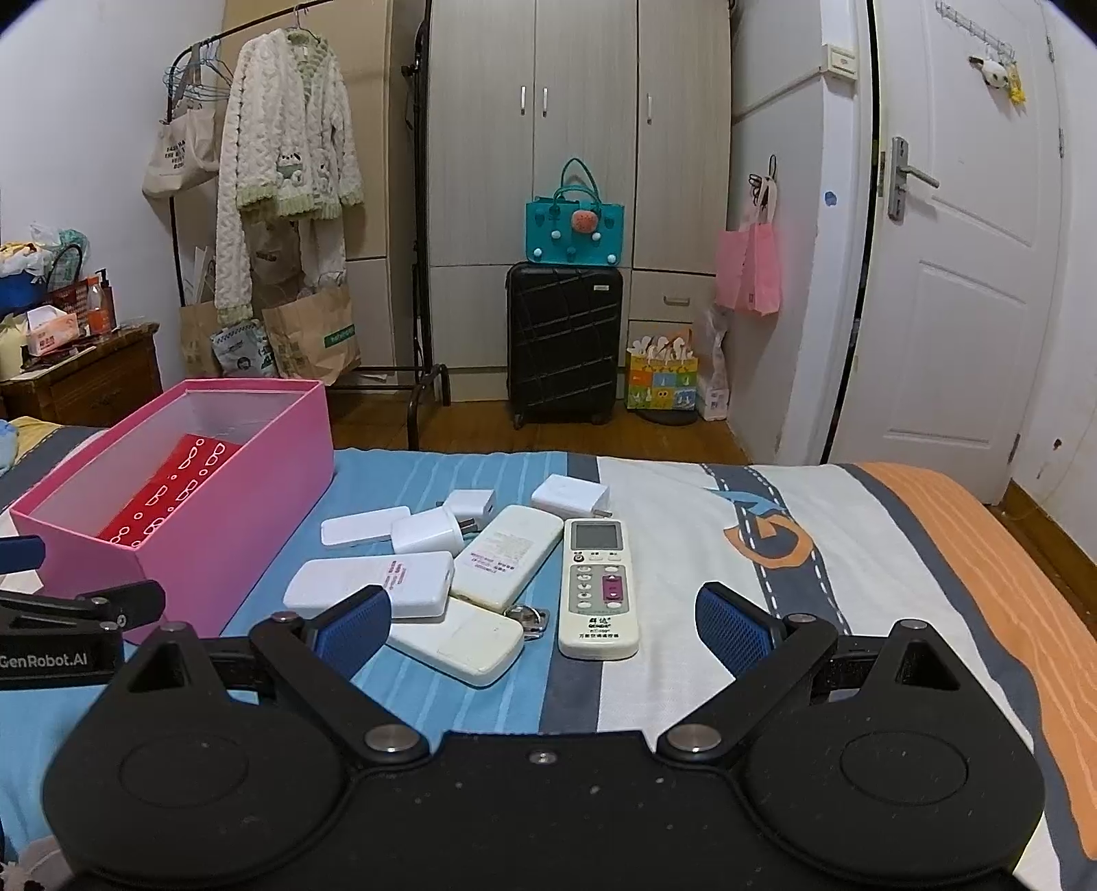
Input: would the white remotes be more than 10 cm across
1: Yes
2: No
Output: 2
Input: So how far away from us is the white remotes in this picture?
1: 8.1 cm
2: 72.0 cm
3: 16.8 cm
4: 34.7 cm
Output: 4
